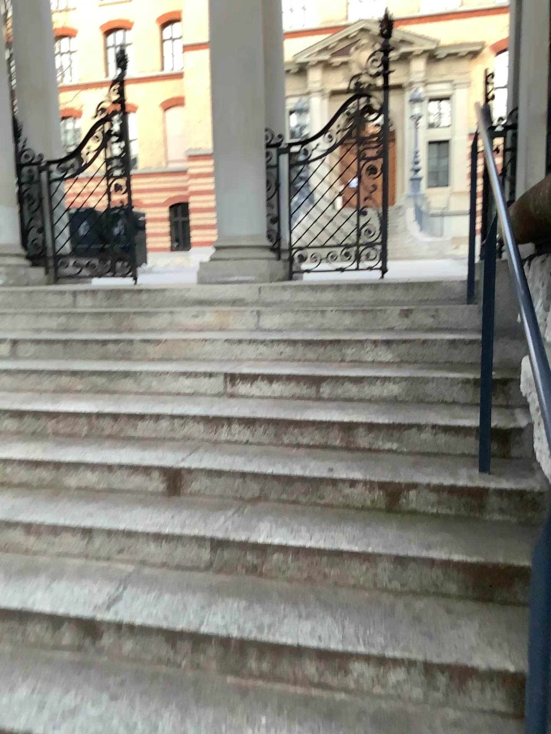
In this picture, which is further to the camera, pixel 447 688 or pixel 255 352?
pixel 255 352

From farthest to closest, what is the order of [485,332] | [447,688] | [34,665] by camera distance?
[485,332] → [34,665] → [447,688]

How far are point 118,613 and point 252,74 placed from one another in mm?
3840

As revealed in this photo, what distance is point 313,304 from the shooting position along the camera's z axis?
12.3 ft

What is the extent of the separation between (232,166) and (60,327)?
5.60 ft

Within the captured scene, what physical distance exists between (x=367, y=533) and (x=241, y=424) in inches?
35.1

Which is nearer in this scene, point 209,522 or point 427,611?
point 427,611

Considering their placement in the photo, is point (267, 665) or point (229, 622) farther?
point (229, 622)

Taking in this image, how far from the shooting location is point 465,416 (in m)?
2.72

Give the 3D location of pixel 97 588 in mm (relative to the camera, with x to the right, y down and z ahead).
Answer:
(-596, 773, 2055)

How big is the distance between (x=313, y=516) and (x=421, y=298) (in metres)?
1.84

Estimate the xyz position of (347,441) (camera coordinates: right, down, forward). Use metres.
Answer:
(0.32, 0.36, 2.65)

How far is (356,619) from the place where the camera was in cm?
187

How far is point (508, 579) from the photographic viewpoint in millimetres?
1942

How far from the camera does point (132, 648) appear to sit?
188 cm

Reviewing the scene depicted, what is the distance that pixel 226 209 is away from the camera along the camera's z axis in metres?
4.51

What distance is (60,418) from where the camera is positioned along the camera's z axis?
2982 mm

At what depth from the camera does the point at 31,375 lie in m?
3.45

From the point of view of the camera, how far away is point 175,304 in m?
3.99

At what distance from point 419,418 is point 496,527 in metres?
0.68

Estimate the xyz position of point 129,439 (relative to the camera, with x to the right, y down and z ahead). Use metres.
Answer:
(-0.67, 0.37, 2.80)

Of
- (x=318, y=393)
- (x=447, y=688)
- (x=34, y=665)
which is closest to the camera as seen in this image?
(x=447, y=688)

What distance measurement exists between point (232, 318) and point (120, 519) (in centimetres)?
168
